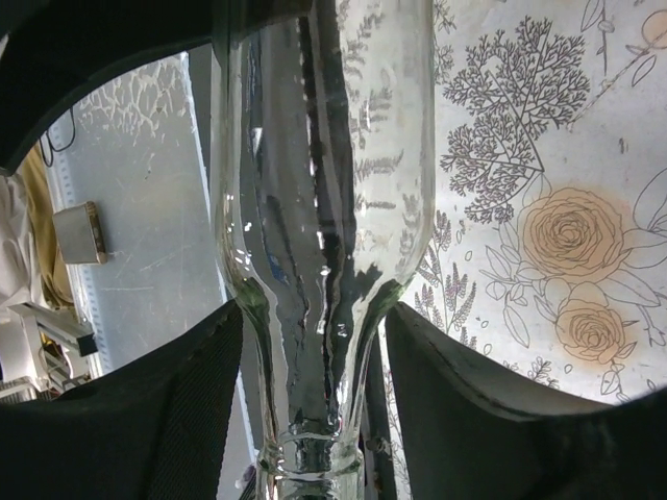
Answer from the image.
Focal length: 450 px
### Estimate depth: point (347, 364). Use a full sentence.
The image puts point (347, 364) at a depth of 122 millimeters.

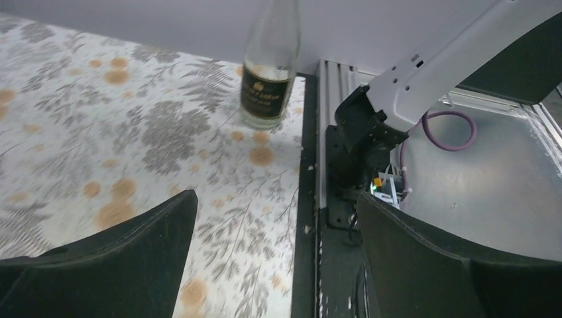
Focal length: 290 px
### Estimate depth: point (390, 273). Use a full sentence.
The image puts point (390, 273) at a depth of 107 millimeters.

